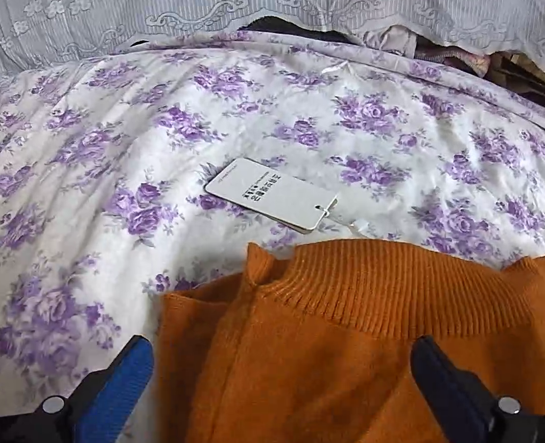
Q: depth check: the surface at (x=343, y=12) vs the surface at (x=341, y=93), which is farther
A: The farther one is the surface at (x=343, y=12).
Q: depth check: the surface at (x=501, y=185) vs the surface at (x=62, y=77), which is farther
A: The farther one is the surface at (x=62, y=77).
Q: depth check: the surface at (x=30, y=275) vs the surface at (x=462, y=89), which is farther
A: The farther one is the surface at (x=462, y=89).
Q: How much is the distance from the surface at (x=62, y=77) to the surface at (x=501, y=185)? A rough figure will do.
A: About 59 cm apart.
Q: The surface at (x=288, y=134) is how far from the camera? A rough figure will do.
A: Around 28 cm.
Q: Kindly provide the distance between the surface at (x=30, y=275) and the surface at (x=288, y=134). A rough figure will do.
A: 23 cm or so.
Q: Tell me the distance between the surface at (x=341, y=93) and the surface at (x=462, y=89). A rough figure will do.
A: roughly 18 cm
